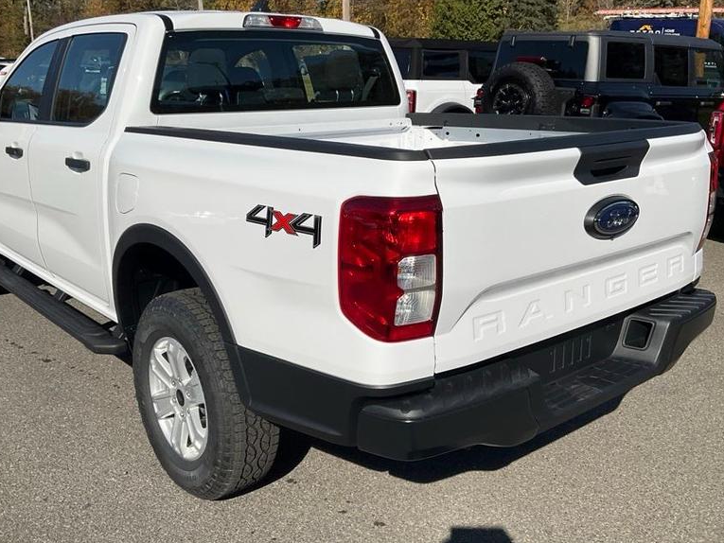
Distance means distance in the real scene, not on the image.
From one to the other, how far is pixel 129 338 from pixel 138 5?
2479 inches

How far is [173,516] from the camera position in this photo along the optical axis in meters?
3.12

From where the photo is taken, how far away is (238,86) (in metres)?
4.03

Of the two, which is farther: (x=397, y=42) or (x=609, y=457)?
(x=397, y=42)

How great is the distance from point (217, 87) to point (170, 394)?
151cm

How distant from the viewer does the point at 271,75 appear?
164 inches

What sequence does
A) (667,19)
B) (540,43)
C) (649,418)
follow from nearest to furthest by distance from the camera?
(649,418) → (540,43) → (667,19)

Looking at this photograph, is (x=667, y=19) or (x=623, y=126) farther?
(x=667, y=19)

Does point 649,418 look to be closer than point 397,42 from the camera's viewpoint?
Yes

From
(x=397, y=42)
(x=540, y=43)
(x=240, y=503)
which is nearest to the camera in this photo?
(x=240, y=503)

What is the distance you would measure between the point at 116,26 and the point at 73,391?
187 centimetres

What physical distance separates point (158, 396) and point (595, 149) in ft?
6.39

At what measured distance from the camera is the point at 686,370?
4596mm

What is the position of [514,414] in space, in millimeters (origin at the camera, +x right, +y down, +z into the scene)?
(486, 458, 2627)

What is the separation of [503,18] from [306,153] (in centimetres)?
3938

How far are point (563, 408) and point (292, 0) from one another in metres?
38.8

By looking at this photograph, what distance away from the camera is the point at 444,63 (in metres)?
12.7

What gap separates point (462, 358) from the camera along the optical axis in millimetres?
2525

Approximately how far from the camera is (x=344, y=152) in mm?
2434

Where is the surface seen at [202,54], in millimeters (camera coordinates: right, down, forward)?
(-747, -1015, 3829)

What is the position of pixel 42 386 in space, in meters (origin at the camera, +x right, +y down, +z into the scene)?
(-1.70, 0.61, 4.34)

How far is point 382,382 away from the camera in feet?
7.86

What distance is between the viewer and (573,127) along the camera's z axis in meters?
3.99
